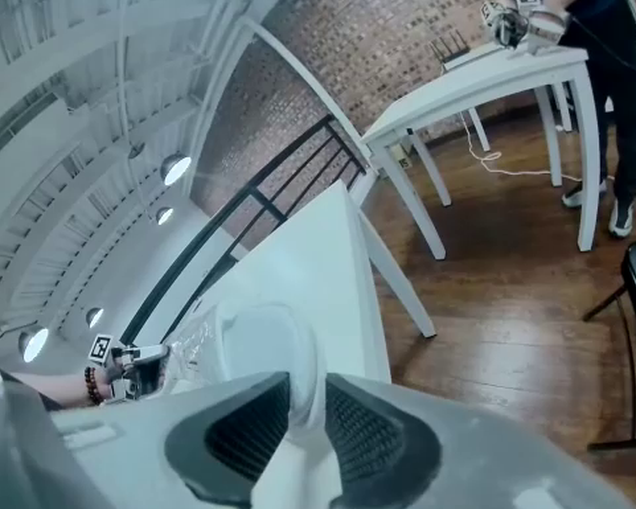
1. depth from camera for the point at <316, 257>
0.30 m
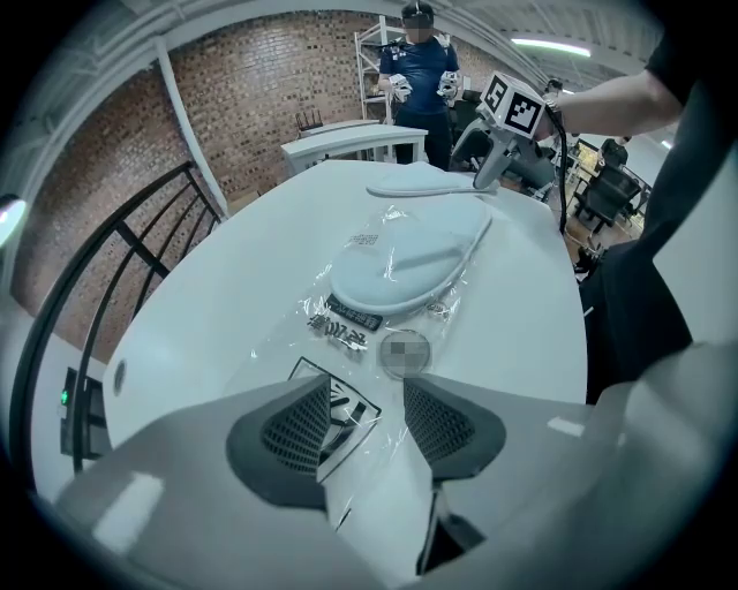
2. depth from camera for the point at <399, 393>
0.11 m
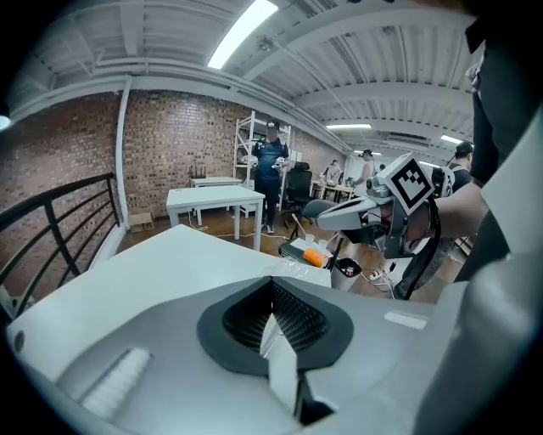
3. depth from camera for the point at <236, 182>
2.12 m
